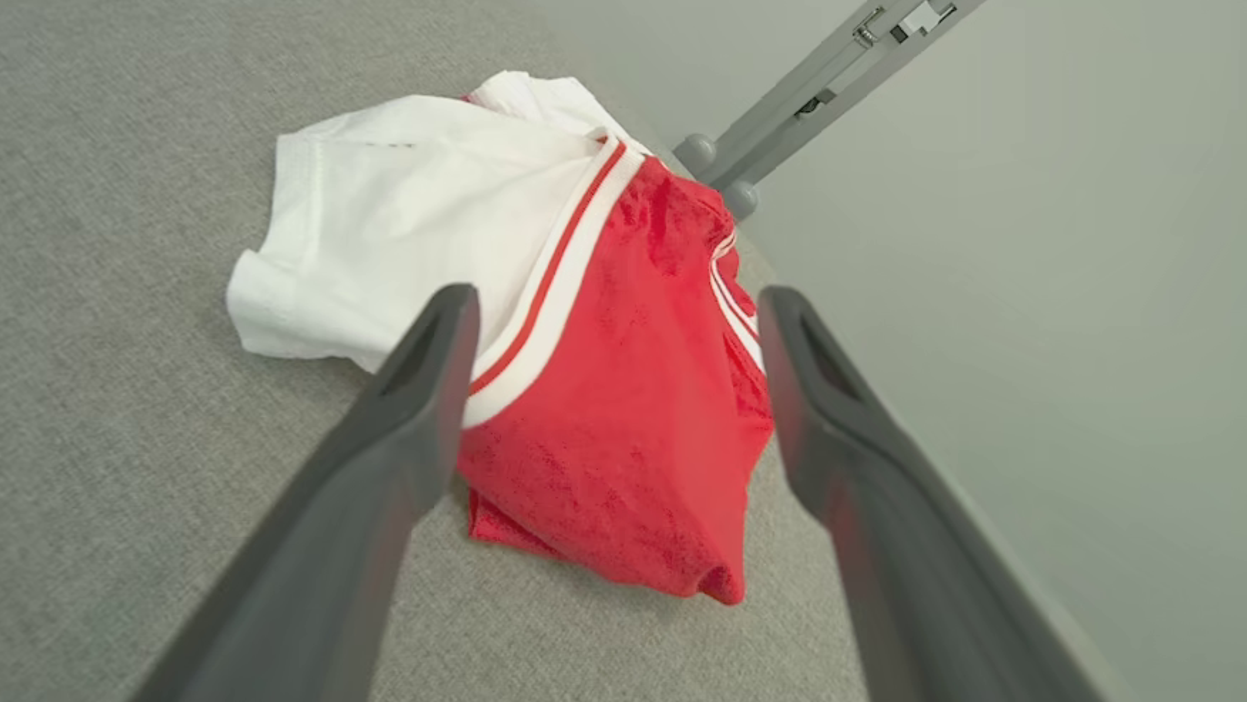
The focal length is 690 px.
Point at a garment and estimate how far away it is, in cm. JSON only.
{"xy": [496, 190], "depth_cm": 20.6}
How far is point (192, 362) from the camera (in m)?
0.18
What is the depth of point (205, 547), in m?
0.17
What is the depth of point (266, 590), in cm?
6.1
